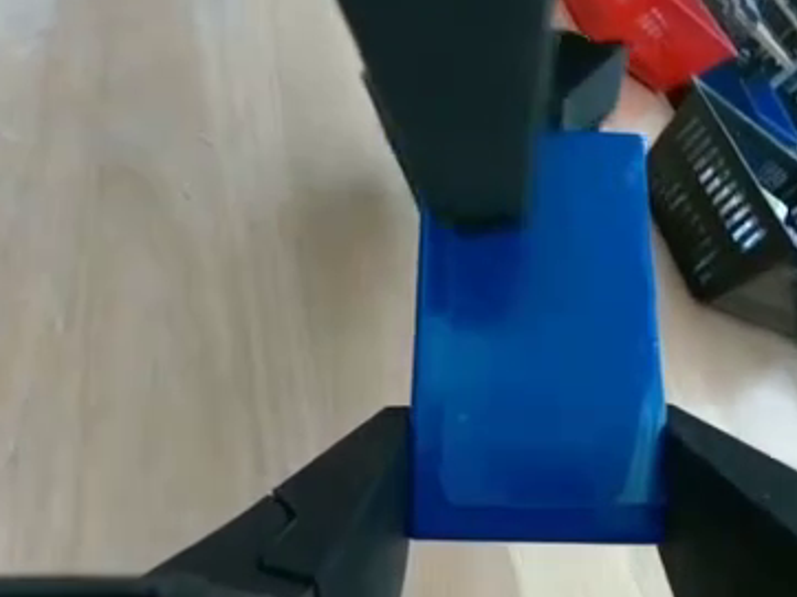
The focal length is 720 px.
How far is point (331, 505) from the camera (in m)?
0.07
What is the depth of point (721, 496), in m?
0.08
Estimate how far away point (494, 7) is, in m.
0.09
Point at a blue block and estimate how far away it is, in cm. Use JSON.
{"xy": [538, 382], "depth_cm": 9.8}
